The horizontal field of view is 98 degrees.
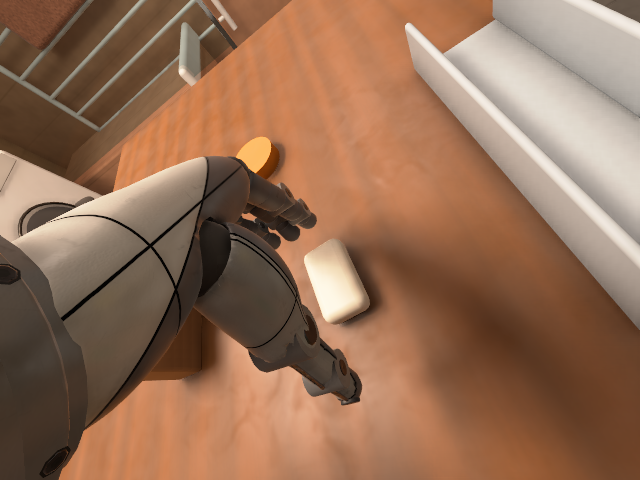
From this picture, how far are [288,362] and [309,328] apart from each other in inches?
0.59

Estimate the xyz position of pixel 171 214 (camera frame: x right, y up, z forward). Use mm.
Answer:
(-39, 7, 73)

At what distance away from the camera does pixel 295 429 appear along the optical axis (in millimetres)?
219

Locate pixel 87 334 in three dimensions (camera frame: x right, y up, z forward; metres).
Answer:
(-0.041, -0.017, 0.049)

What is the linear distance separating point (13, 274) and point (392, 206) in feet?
0.794

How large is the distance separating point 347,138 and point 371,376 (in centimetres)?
24.3

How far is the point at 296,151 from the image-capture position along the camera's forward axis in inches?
13.72

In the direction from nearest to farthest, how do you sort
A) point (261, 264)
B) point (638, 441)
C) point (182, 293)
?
point (182, 293)
point (261, 264)
point (638, 441)

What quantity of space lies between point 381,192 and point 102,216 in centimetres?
23.2

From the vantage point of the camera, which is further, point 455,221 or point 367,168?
point 367,168

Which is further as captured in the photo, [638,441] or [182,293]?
[638,441]

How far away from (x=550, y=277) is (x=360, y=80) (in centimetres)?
29.2

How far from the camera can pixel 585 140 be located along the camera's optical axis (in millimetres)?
198

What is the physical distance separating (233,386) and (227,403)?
0.015 metres

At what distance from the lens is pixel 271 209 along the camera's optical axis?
17.3cm

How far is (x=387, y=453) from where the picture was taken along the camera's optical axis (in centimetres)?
18.4

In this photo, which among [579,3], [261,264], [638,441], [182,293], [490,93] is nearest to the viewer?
[182,293]

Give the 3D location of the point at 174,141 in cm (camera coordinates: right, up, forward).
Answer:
(-28.4, 19.2, 53.8)

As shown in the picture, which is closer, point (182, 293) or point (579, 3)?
point (182, 293)

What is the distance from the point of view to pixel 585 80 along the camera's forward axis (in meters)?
0.212

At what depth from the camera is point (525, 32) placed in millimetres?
245

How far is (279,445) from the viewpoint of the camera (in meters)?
0.220

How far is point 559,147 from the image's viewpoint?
0.204 metres
